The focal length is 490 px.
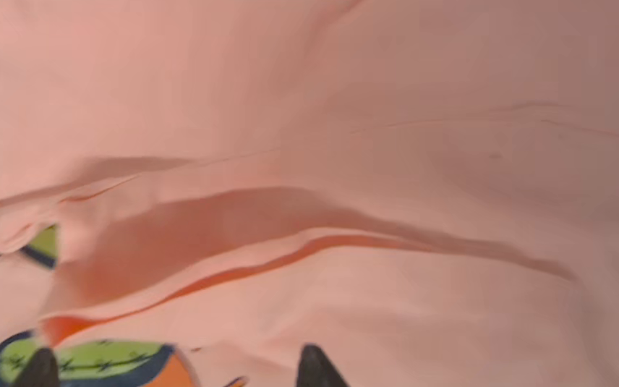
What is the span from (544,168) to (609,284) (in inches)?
1.63

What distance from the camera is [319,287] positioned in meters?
0.21

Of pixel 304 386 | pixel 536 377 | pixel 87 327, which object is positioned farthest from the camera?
pixel 536 377

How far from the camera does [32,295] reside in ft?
0.64

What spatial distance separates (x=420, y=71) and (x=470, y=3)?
0.04m

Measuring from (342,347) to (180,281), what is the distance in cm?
6.5

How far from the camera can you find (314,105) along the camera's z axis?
8.44 inches

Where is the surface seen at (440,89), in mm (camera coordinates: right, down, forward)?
(51, -42, 219)

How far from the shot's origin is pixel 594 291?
8.54 inches

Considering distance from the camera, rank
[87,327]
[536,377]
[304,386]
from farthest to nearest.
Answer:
[536,377] → [87,327] → [304,386]

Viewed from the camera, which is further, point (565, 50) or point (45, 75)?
point (565, 50)

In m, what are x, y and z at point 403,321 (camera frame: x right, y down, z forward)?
(0.031, 0.042, 0.210)

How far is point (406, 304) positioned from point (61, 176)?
0.15 metres

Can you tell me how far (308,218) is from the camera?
20.9 centimetres

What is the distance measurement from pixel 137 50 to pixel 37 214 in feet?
0.27

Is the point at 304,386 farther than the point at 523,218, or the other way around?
the point at 523,218

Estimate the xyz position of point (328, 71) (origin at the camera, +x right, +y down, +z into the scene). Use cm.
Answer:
(0.7, -5.0, 21.6)

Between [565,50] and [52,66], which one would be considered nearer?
[52,66]

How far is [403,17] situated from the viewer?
221mm

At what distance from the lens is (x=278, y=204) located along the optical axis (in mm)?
209

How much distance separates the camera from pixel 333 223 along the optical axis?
0.21 meters

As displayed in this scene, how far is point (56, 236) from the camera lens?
0.20 metres

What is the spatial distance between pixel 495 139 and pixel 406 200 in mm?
42
